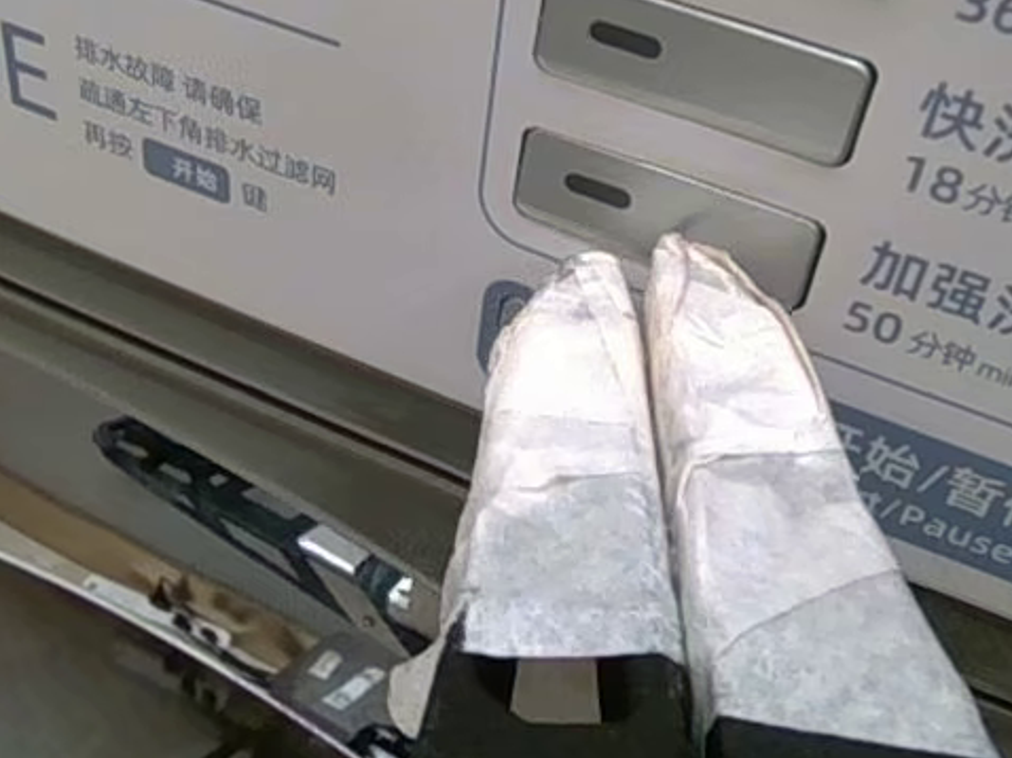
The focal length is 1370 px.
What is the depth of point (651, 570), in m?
0.09
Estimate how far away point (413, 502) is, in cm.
17.4
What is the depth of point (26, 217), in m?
0.17
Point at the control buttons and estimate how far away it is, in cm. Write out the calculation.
Location: (672, 219)
Edges: (517, 170), (814, 271)
Apparent span = sqrt((814 - 517)^2 + (271 - 170)^2) = 314 px
Actual span ≈ 2.9 cm
Depth = focal length * actual span / apparent span = 1370 * 2.9 / 314 = 12.7 cm
